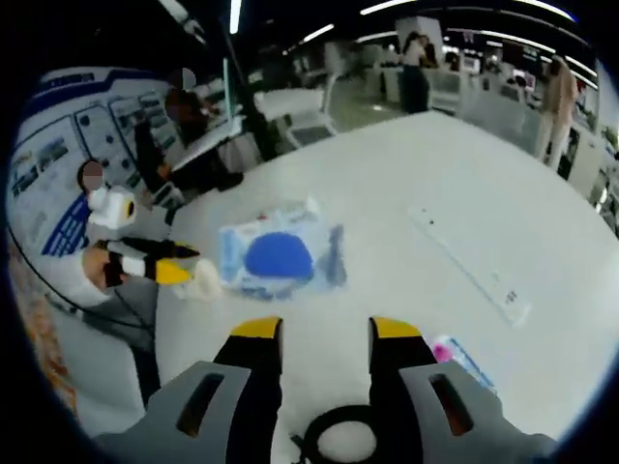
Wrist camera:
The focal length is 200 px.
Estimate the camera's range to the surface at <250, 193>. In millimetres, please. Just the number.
542

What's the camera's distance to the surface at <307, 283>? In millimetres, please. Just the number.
298

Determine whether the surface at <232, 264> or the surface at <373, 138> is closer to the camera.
surface at <232, 264>

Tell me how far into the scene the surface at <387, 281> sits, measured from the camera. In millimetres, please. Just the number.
278

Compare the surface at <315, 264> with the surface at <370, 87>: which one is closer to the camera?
surface at <315, 264>

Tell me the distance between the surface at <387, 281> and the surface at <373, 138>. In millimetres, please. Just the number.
511

